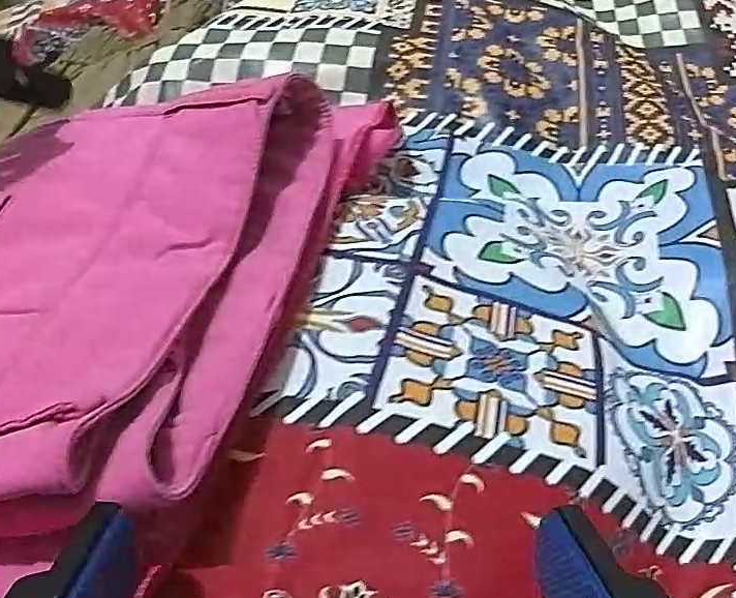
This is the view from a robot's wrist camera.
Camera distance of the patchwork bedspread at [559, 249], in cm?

26.0cm from the camera.

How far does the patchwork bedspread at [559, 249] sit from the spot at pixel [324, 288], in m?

Somewhere around 0.110m.

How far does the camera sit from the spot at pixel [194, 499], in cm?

The depth is 13.9cm.

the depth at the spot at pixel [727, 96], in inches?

Maybe 12.8in.

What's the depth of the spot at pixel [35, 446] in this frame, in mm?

The camera is 115mm from the spot at pixel [35, 446].

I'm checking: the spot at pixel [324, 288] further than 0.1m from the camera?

Yes.

